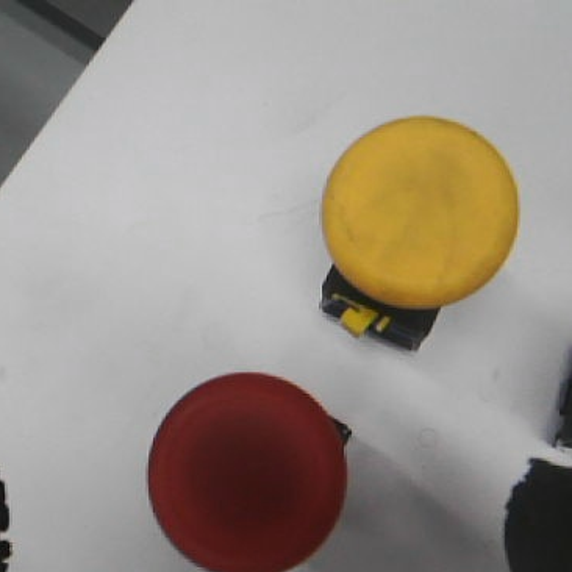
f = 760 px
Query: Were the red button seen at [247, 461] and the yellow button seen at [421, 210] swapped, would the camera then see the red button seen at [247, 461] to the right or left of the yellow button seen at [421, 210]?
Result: right
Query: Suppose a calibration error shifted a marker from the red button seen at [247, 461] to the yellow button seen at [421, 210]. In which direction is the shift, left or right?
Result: right
